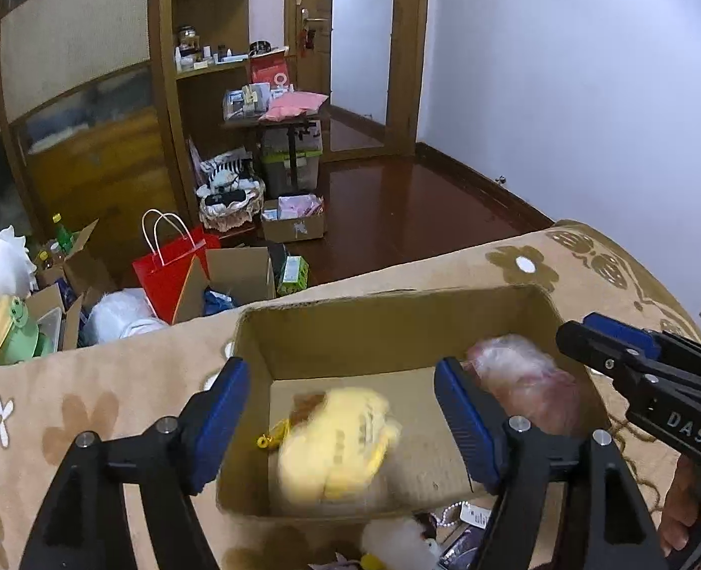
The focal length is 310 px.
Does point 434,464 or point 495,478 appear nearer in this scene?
point 495,478

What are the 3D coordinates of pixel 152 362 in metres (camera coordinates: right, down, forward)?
(-0.220, 0.088, 0.288)

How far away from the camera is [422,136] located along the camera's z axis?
2.025 metres

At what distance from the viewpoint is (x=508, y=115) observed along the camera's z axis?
1.312 metres

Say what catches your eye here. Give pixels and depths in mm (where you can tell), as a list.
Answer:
- blurred yellow plush (336,445): 200 mm
- red paper bag (171,269): 653 mm
- open cardboard box (388,325): 241 mm
- beige flowered blanket (71,405)

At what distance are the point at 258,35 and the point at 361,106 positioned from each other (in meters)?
0.823

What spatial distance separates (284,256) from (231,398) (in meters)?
0.949

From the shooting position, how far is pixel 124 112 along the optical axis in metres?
0.779

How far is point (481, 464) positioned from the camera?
0.231ft

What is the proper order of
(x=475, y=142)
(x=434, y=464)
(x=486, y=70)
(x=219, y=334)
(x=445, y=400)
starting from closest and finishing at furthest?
(x=445, y=400), (x=434, y=464), (x=219, y=334), (x=486, y=70), (x=475, y=142)

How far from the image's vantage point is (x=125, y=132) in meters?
0.824

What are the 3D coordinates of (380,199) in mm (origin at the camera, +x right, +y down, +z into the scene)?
(158, -448, 1574)

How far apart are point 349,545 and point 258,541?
2.85 inches

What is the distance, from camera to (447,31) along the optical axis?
1.384m

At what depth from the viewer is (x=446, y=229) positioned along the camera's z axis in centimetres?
139.1

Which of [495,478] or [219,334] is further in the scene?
[219,334]

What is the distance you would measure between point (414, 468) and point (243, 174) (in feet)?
3.949

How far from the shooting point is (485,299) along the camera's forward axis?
23.4 centimetres
